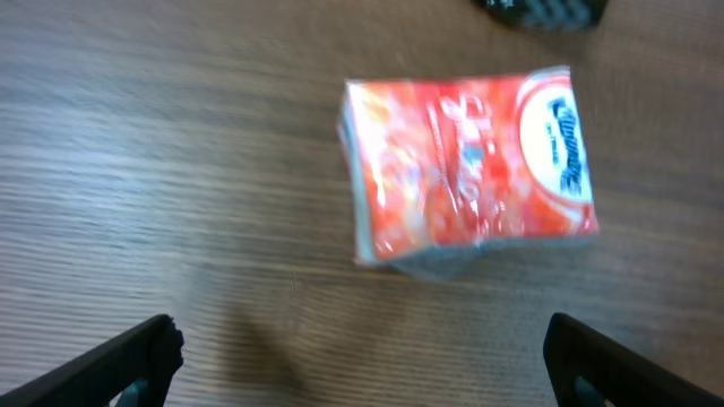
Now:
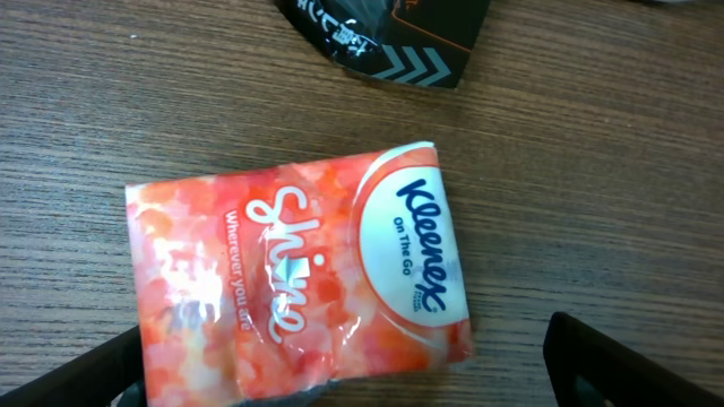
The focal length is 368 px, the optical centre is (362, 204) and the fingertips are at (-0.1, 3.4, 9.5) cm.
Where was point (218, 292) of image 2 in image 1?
[425, 161]
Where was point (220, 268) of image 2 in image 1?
[426, 145]
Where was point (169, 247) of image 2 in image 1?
[388, 127]
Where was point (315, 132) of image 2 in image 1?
[468, 65]
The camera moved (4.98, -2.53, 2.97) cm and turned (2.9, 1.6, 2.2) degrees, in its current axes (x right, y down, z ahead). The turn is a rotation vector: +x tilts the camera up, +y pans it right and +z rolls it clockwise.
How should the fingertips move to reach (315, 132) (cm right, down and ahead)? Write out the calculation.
Same point in image 1: (468, 65)
Lens distortion: small
Corrected for the turn = (468, 65) rotated by (-2.9, -1.6, -2.2) degrees = (450, 83)
Parallax in x = 450 - 315 = 135 px
Pixels from centre = 450 - 362 = 88 px
Depth = (focal length · move right - pixels from centre · move ahead) / parallax = (368 · 4.98 - 88 · 2.97) / 135 = (1832.64 - 261.36) / 135 = 1571.28 / 135 = 11.6 cm
Right of the camera = (x - centre x) · depth / focal length = (315 - 362) · 11.6 / 368 = -1.5 cm
Down from the camera = (y - centre y) · depth / focal length = (132 - 204) · 11.6 / 368 = -2.3 cm
From the fingertips = (right, down, depth) - fingertips = (-1.5, -2.3, 11.6) - (-0.1, 3.4, 9.5) = (-1.4, -5.7, 2.1) cm
Would the fingertips close on that exact spot? no
